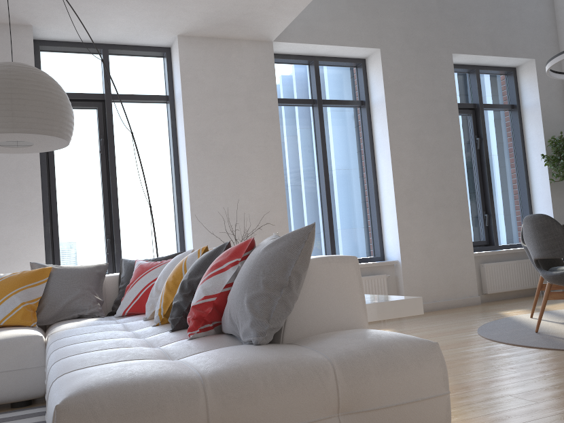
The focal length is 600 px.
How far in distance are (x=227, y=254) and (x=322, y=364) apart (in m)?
0.85

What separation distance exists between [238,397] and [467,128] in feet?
21.9

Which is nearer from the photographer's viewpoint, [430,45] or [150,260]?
[150,260]

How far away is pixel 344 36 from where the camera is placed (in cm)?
665

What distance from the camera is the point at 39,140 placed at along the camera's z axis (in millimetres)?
3236

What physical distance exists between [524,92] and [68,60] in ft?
18.4

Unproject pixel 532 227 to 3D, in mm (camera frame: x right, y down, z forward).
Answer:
(1819, 114, 4319)

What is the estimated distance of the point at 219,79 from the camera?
6.06 m

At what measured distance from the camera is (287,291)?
2.20 metres

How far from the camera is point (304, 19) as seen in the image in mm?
6483

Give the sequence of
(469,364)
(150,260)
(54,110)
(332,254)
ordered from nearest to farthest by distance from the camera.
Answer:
(54,110) < (469,364) < (150,260) < (332,254)

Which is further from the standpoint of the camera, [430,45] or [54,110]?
[430,45]

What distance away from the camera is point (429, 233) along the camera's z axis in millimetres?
6783

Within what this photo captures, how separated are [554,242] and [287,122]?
3.43 metres

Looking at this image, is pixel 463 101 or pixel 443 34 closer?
pixel 443 34

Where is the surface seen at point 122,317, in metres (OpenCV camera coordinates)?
(-1.09, 0.73, 4.18)

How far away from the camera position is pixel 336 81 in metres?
7.08

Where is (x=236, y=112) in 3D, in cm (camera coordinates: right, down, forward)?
(-46, -100, 609)

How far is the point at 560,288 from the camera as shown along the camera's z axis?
5217 mm

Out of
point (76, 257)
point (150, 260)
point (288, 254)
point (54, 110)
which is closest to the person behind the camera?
point (288, 254)

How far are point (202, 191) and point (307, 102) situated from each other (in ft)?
5.80

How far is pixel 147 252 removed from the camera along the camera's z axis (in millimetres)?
6094

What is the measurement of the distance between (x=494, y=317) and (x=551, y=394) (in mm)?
3023
